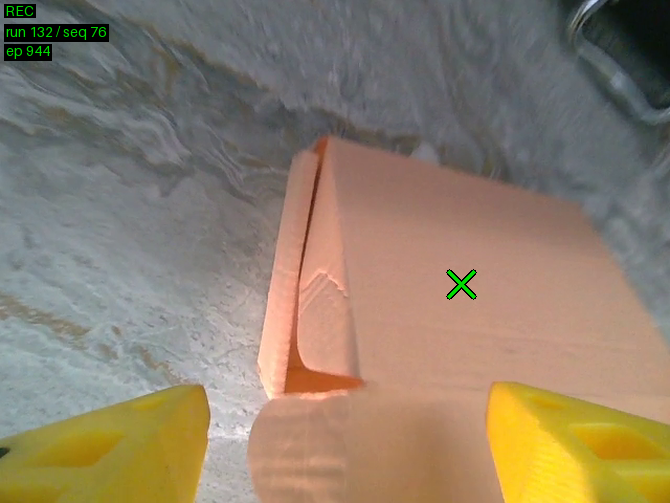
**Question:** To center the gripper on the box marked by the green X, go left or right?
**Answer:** Right

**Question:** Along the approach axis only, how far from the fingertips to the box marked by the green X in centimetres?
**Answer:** 5.6 cm

